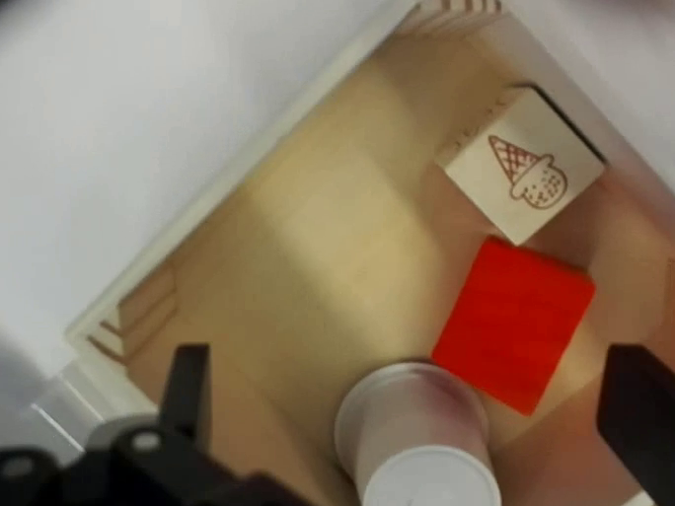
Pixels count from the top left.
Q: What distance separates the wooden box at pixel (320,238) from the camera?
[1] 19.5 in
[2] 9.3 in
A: [2]
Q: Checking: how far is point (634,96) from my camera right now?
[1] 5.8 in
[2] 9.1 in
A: [2]
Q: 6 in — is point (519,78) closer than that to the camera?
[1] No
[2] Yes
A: [1]
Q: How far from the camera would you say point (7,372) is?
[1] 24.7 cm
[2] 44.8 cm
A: [1]
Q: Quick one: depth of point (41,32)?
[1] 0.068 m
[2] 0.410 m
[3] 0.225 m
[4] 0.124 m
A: [3]
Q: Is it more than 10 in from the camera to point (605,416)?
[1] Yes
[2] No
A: [2]
